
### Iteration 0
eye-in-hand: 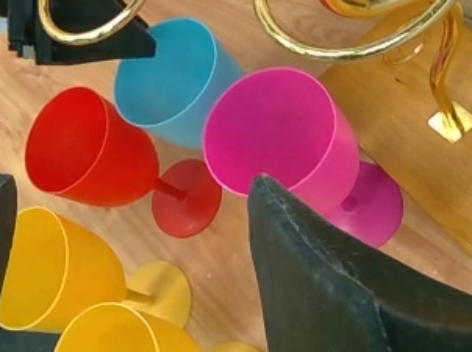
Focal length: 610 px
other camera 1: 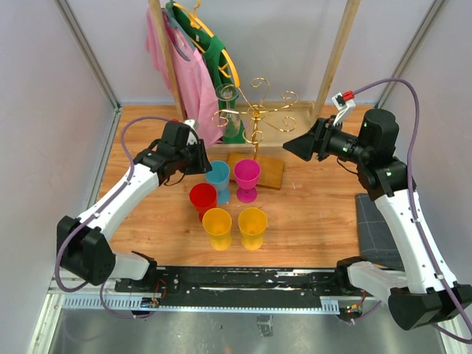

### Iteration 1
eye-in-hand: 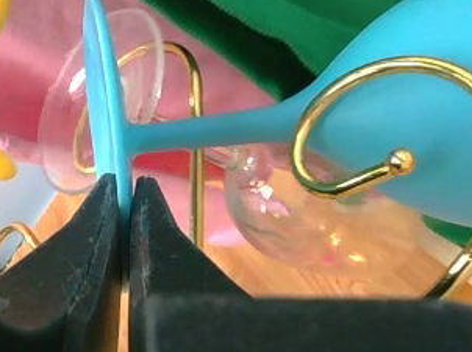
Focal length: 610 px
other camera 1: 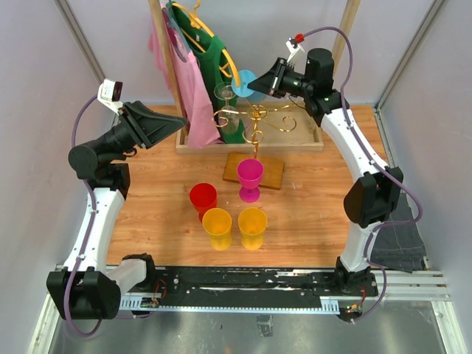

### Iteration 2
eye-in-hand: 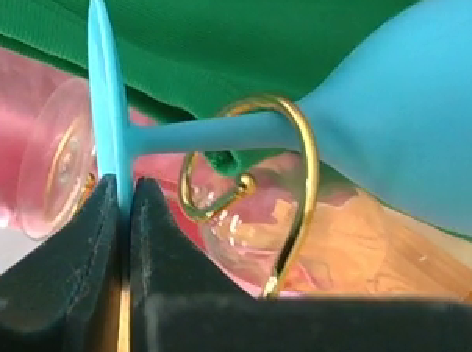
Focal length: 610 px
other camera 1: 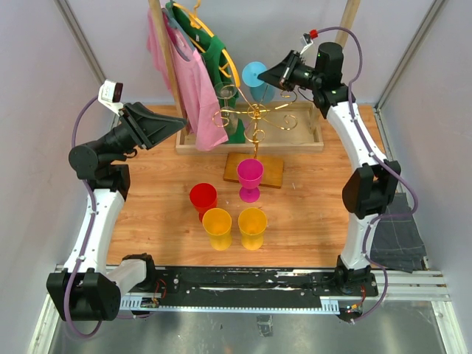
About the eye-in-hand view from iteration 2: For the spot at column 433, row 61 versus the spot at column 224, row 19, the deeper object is the spot at column 224, row 19.
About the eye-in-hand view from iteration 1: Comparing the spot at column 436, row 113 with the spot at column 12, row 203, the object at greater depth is the spot at column 12, row 203.
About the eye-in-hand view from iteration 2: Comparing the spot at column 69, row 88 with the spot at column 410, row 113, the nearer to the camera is the spot at column 410, row 113.
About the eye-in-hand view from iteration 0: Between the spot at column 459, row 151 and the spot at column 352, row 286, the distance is 15.6 inches.
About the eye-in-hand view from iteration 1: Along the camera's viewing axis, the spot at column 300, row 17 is 8.9 inches out.
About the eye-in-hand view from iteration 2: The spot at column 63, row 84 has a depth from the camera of 10.0 inches.
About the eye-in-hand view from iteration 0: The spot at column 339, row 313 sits 3.3 inches from the camera.
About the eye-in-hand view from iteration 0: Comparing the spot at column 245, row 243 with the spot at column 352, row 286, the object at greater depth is the spot at column 245, row 243.
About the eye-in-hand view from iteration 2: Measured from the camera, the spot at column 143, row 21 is 9.7 inches away.
